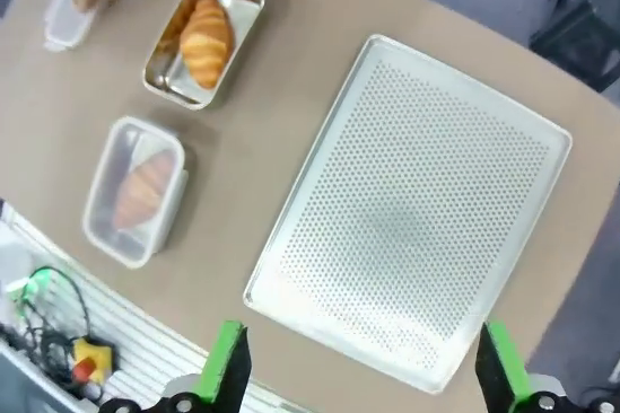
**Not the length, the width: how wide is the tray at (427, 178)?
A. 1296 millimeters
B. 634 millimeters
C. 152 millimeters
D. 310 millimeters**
D. 310 millimeters

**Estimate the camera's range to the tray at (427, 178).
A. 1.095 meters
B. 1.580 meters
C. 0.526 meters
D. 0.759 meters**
C. 0.526 meters

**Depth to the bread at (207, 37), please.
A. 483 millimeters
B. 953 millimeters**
A. 483 millimeters

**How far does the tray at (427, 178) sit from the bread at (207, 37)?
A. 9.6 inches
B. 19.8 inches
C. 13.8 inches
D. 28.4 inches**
C. 13.8 inches

